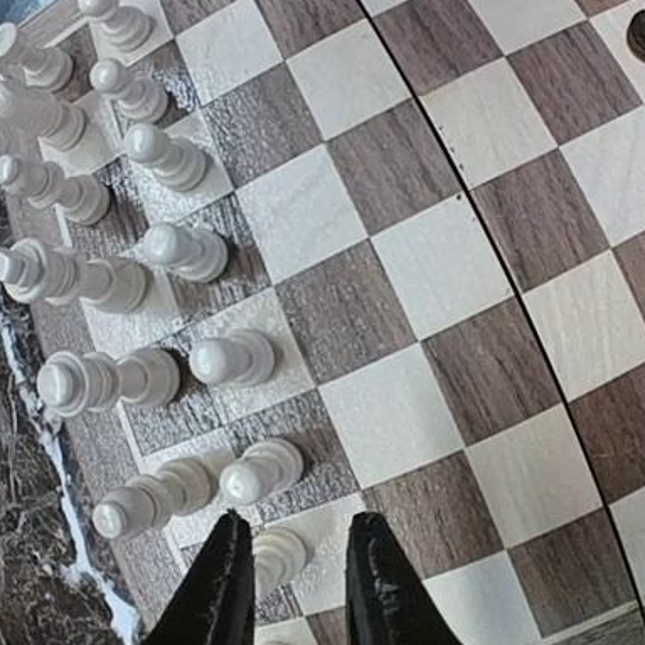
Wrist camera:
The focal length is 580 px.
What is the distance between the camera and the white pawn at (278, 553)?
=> 14.5 cm from the camera.
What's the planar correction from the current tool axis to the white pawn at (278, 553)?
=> 0.6 cm to the left and 5.2 cm down to line up with the white pawn at (278, 553).
